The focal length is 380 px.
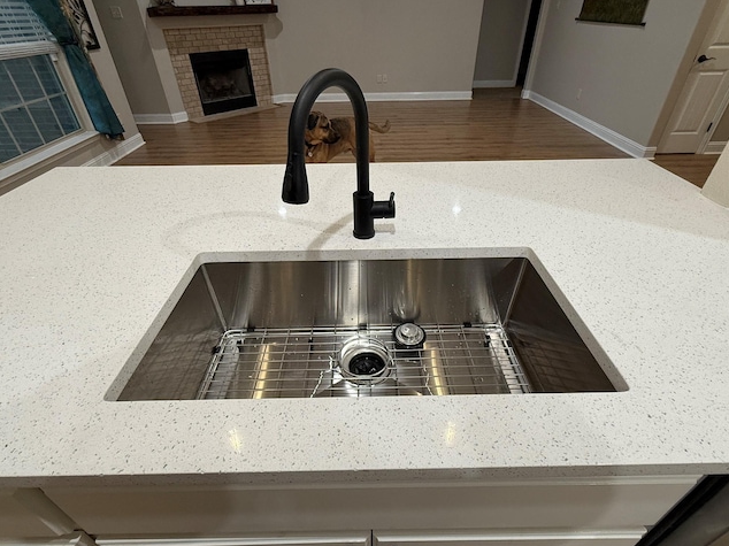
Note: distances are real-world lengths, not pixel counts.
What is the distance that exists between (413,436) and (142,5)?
5415mm

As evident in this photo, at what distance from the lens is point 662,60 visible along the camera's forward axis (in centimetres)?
316

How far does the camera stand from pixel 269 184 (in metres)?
1.01

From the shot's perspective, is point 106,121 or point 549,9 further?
point 549,9

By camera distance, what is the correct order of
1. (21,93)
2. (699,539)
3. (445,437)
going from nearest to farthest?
(445,437) → (699,539) → (21,93)

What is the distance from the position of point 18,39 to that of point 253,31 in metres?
2.77

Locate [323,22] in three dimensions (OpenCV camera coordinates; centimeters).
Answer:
(-54, -333, 500)

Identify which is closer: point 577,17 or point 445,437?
point 445,437

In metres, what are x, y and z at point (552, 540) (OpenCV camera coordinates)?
(0.27, 0.39, 0.54)

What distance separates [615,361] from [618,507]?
19 cm

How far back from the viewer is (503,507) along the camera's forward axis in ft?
1.58

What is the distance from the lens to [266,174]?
107cm

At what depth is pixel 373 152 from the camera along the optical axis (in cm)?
213

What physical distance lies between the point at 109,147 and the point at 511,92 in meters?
5.82

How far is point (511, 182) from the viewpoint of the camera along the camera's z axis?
1.00m

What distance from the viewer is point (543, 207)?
866 millimetres

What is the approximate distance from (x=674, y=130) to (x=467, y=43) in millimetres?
2955

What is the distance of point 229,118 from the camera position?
4.98 metres

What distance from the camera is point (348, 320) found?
879 millimetres

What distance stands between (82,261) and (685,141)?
4517 millimetres

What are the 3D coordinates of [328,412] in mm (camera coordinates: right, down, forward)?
(-43, 166, 448)

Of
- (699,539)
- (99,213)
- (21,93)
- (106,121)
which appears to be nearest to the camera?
(699,539)
